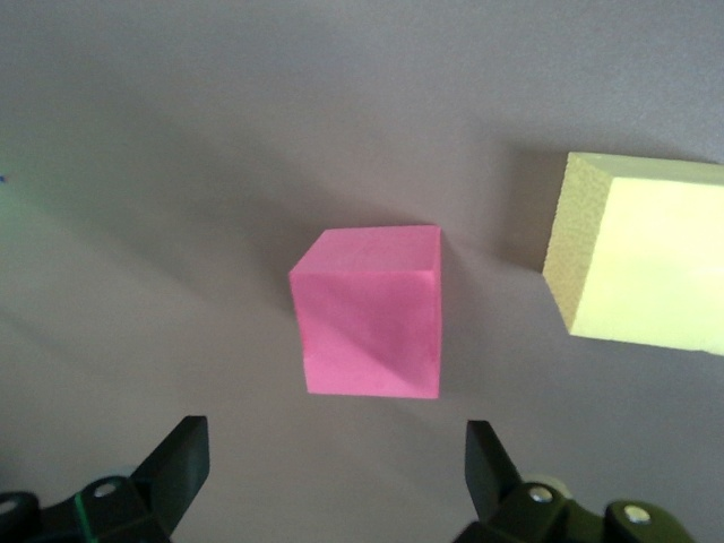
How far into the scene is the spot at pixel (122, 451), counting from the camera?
13.1 in

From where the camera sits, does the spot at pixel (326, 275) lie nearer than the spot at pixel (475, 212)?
Yes

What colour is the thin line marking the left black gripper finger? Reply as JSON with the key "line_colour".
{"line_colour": "green"}

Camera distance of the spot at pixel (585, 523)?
4.0 in

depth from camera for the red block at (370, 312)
6.9 in

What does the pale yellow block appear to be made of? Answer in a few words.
foam or sponge

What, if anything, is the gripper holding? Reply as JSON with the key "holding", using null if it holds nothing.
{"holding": null}

